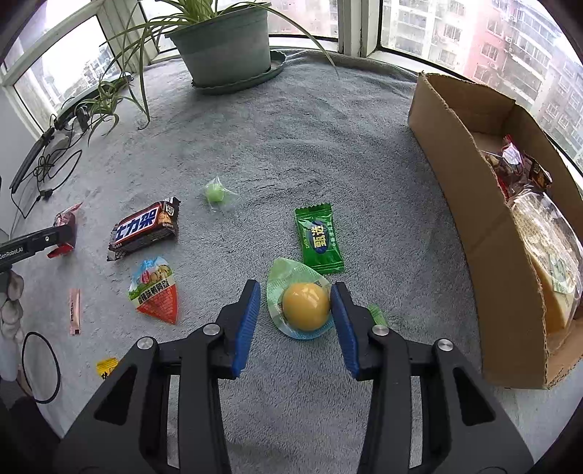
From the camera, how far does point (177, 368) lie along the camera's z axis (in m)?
0.061

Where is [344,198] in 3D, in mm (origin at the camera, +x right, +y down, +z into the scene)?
(38, -24, 160)

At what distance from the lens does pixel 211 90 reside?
0.818ft

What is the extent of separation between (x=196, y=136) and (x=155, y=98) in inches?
8.64

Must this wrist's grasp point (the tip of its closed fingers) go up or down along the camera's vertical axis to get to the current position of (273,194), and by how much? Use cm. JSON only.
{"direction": "up", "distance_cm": 6.4}

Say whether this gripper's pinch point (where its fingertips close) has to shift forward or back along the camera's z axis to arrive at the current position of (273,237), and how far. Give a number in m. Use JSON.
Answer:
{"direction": "forward", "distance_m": 0.023}

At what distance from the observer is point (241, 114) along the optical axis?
8.88 inches

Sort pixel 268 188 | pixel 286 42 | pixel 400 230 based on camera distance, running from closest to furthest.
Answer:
pixel 400 230, pixel 268 188, pixel 286 42

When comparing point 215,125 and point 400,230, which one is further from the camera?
point 215,125

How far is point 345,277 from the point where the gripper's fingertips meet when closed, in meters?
0.033

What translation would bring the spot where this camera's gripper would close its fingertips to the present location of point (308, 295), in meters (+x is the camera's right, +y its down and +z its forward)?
(0.007, -0.002, -0.013)

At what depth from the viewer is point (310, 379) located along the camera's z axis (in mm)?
108

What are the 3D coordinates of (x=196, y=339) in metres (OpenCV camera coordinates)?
(-0.035, 0.039, 0.068)

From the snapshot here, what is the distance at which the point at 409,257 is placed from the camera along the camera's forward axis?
13.4 cm

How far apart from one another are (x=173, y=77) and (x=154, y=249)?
41.7 cm

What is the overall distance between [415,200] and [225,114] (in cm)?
22.1

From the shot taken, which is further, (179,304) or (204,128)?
(204,128)

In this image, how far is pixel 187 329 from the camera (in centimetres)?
12.7

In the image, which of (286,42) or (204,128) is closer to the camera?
(204,128)

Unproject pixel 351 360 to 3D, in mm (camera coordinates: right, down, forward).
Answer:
(21, 46, 69)

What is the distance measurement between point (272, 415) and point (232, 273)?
0.315ft

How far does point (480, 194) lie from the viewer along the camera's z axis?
100mm

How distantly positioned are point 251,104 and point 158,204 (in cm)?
16.3

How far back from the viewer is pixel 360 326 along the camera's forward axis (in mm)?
79

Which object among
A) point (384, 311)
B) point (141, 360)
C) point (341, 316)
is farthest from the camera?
point (384, 311)

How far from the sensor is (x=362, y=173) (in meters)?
0.169

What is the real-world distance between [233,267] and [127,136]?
29.6cm
